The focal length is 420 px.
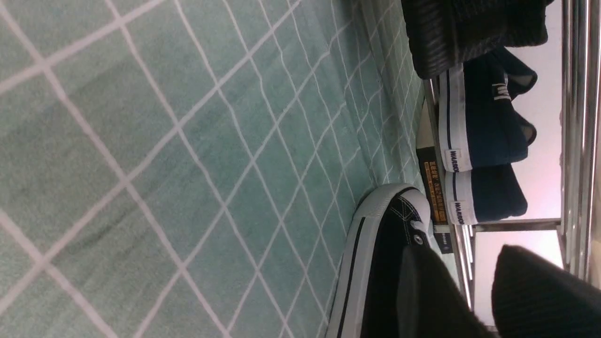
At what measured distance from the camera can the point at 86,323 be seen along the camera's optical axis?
0.137 m

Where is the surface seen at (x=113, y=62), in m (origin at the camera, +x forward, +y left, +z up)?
(0.157, 0.070, 0.041)

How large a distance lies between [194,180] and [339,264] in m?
0.181

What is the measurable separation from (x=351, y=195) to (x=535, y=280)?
11.11 inches

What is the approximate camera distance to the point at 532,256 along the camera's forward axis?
0.350 feet

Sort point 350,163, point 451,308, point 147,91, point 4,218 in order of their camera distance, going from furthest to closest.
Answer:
point 350,163, point 147,91, point 4,218, point 451,308

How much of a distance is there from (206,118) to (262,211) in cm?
6.5

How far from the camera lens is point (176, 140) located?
0.598 ft

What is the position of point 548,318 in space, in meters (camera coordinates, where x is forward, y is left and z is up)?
(0.092, -0.053, -0.031)

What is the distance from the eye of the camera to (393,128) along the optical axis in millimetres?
558

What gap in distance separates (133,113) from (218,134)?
0.174 feet

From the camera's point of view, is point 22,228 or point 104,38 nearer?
point 22,228

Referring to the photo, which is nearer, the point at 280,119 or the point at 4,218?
the point at 4,218

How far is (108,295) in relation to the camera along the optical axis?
0.475 ft

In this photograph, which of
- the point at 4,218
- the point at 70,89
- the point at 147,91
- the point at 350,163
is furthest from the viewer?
the point at 350,163

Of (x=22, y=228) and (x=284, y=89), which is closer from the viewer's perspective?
(x=22, y=228)

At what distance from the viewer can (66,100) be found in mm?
138

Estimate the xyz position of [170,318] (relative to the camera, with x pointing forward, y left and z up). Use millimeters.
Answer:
(170, 53, -58)

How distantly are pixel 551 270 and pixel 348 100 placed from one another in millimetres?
316

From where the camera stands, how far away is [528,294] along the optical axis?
99 mm

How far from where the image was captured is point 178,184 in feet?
0.593

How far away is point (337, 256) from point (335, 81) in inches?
5.97

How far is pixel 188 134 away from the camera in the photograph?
190mm
